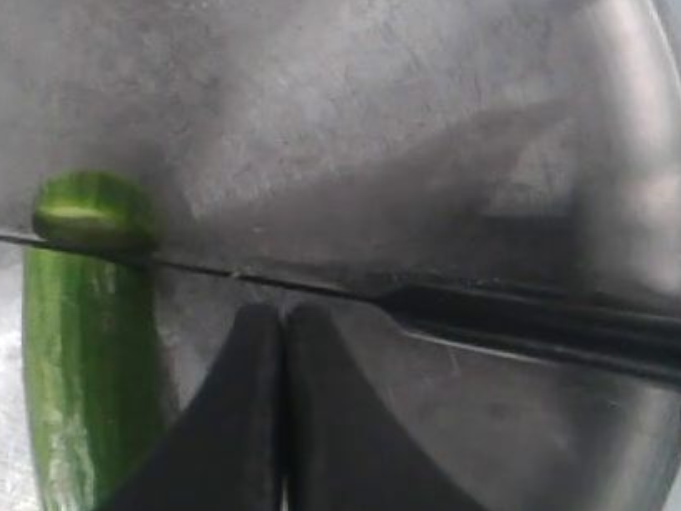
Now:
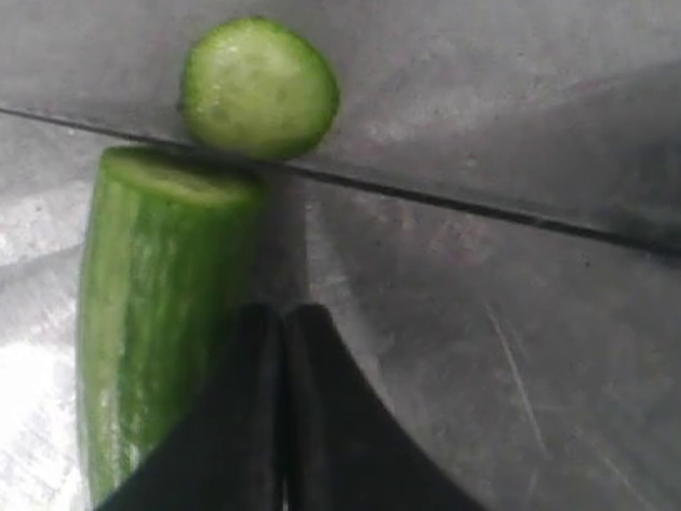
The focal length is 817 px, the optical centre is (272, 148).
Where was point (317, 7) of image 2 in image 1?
[125, 125]
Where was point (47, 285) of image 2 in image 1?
out of view
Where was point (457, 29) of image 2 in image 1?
[233, 130]
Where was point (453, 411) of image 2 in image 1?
hidden
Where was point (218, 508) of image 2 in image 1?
on the gripper
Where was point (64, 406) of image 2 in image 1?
out of view
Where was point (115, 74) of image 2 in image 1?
out of view
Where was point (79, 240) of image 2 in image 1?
out of view
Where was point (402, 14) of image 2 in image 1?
[190, 123]
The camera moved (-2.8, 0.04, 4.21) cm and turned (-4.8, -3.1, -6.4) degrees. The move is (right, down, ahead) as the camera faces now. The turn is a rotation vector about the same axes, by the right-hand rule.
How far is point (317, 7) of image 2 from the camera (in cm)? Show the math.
Match in image 1: (125, 125)
Lens distortion: small
With the camera's turn undone = (125, 125) rotated by (4.8, 3.1, 6.4) degrees = (177, 43)
Parallax in x = 177 − 317 = -140 px
Pixels from centre = 177 − 272 = -95 px
Depth = (focal length × move right − pixels from centre × move ahead) / parallax = (817 × (-2.8) − (-95) × 4.21) / (-140) = (-2287.6 − (-399.95)) / (-140) = -1887.65 / (-140) = 13.5 cm
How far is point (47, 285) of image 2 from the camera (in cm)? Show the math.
Match in image 1: out of view, so can't triangulate
Estimated depth ≈ 13.2 cm
